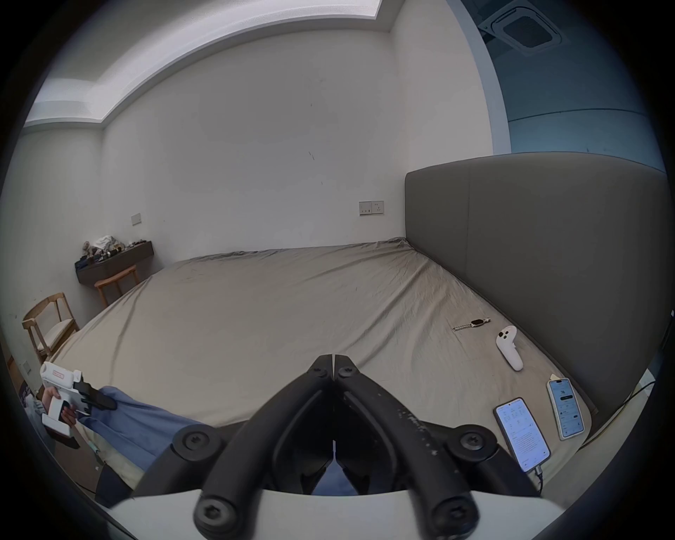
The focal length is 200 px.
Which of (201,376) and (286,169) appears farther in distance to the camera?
(286,169)

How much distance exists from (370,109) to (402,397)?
5.166 ft

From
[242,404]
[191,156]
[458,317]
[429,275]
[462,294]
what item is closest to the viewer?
[242,404]

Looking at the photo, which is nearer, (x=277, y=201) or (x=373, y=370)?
(x=373, y=370)

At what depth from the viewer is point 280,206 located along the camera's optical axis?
1.315 m

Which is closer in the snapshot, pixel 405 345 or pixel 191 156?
pixel 405 345

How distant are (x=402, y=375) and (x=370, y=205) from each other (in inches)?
46.78

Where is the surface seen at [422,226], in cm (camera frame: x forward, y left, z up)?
(107.0, -49.0, 25.5)

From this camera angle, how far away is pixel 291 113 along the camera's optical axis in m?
1.078

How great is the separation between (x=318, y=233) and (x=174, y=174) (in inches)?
52.63

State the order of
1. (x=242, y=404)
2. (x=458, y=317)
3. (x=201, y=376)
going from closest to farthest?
1. (x=242, y=404)
2. (x=201, y=376)
3. (x=458, y=317)

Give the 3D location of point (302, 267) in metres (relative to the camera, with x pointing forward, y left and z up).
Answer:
(1.029, 0.184, 0.015)

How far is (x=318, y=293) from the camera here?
0.749m

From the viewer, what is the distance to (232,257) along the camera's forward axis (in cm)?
132.4

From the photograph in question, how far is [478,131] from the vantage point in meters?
0.539

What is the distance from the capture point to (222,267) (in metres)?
1.131

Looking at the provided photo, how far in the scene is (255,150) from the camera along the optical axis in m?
1.160

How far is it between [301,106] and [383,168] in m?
0.736

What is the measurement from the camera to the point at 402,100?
3.460 feet

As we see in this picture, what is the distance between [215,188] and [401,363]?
157.6cm

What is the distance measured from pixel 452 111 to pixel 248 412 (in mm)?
1314

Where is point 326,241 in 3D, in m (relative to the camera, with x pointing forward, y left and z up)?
(1.420, 0.081, 0.211)

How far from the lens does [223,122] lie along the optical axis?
1048 mm
